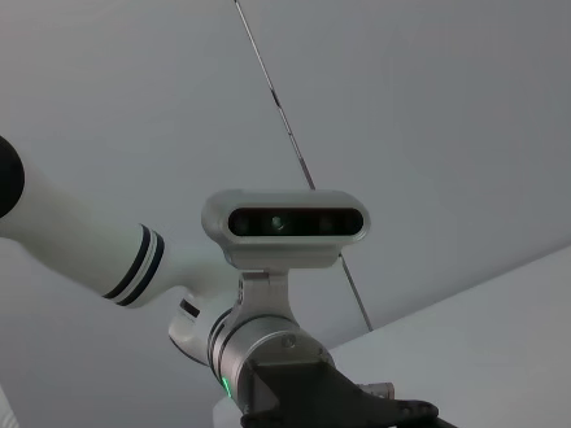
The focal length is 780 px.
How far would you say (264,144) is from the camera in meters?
0.884

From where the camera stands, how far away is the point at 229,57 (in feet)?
2.848

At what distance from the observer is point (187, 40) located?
86.2cm

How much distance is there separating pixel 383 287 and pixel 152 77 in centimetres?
35.6

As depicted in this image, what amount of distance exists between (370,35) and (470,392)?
419mm

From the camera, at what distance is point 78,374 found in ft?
2.919

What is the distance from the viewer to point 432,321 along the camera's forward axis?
0.852 metres

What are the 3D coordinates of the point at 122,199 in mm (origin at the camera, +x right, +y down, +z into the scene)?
(-182, -17, 875)

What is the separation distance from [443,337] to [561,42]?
36.7cm

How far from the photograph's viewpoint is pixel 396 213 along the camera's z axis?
90.6cm

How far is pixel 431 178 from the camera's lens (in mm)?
903

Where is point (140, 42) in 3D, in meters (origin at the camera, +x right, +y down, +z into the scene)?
(-0.159, -0.189, 0.858)

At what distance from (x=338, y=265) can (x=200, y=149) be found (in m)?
0.207

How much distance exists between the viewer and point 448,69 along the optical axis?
888mm

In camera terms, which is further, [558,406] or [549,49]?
[549,49]

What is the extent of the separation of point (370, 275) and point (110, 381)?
0.320 metres

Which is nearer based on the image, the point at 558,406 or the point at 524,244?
the point at 558,406

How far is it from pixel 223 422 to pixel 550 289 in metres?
0.357

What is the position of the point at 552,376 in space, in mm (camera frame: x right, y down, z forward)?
(205, 125, 615)

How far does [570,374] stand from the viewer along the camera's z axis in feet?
1.993
